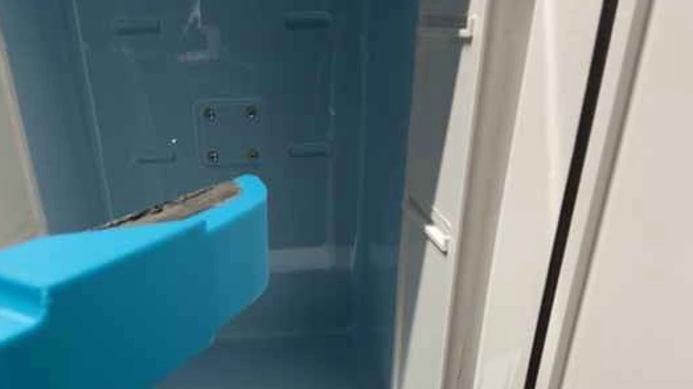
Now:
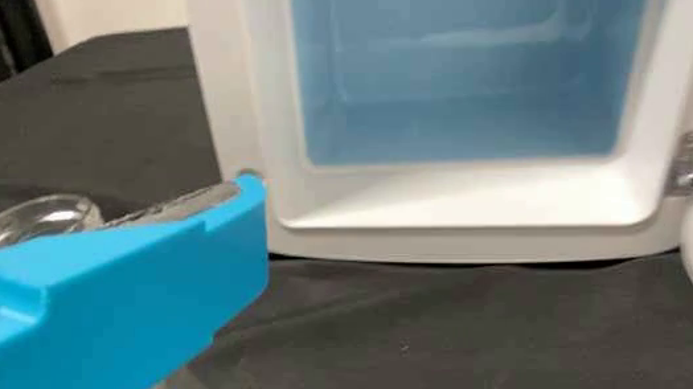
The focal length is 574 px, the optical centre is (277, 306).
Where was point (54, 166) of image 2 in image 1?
out of view
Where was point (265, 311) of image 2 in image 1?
out of view
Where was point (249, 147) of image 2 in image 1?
out of view
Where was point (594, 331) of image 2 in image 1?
out of view
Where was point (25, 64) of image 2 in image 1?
out of view
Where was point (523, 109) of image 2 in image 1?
[305, 354]
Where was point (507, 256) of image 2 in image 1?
out of view
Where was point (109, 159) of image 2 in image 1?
out of view
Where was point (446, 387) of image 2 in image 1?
out of view
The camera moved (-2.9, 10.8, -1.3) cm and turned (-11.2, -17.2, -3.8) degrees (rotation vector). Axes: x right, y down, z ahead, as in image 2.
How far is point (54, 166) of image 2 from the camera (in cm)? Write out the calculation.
Match in image 1: out of view, so can't triangulate
Estimated depth ≈ 60.4 cm
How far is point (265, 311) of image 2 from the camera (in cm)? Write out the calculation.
Match in image 1: out of view, so can't triangulate
Estimated depth ≈ 35.1 cm
